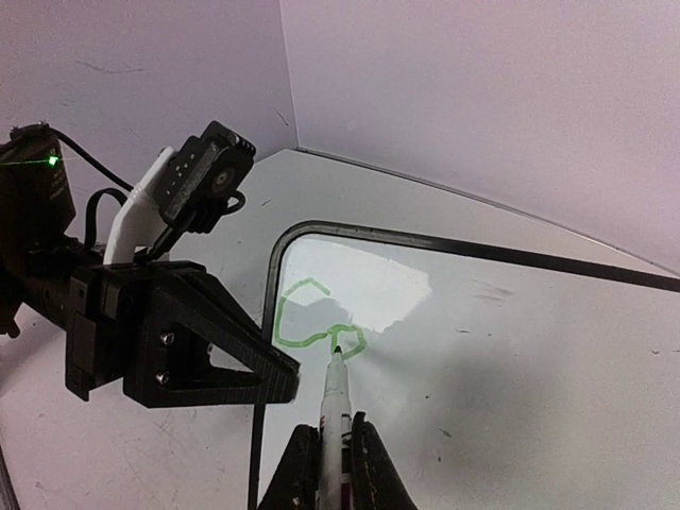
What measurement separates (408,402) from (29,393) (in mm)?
429

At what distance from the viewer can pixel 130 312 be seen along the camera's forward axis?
0.143m

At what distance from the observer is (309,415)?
0.523ft

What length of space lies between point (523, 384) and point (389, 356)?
0.059 m

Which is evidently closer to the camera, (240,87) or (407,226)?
(407,226)

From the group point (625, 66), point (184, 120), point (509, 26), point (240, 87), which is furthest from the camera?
point (240, 87)

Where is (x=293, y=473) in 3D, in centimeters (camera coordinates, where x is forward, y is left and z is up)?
(6.8, 0.8, -4.6)

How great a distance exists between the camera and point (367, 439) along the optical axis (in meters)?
0.081

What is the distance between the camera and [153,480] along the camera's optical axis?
0.242 meters

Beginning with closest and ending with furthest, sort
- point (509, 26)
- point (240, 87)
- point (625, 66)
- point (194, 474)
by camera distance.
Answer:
1. point (194, 474)
2. point (625, 66)
3. point (509, 26)
4. point (240, 87)

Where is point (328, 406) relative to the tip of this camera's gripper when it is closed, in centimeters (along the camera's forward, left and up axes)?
(0.5, 0.3, 0.8)

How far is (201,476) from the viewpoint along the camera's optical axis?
0.247 meters

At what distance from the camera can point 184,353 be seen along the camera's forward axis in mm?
165

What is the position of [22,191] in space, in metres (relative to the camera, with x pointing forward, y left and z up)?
(0.144, 0.164, 0.034)

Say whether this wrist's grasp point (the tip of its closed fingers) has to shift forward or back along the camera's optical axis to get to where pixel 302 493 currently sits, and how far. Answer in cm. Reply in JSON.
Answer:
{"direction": "back", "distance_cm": 3.1}

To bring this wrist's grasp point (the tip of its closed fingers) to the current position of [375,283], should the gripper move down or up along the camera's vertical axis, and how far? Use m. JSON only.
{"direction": "up", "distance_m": 0.040}

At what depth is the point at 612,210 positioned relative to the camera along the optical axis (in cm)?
43.0

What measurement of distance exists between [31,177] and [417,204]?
49.9cm

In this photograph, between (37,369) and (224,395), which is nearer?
(224,395)

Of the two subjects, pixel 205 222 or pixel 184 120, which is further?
pixel 184 120

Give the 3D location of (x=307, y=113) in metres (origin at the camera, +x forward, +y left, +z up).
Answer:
(0.765, 0.053, 0.314)

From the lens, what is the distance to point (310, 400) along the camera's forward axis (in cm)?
15.9

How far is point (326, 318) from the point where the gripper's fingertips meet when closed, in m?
0.068

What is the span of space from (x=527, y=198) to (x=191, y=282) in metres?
0.532

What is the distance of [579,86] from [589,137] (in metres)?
0.073

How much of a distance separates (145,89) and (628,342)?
0.669 m

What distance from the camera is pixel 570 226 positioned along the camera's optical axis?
1.625 ft
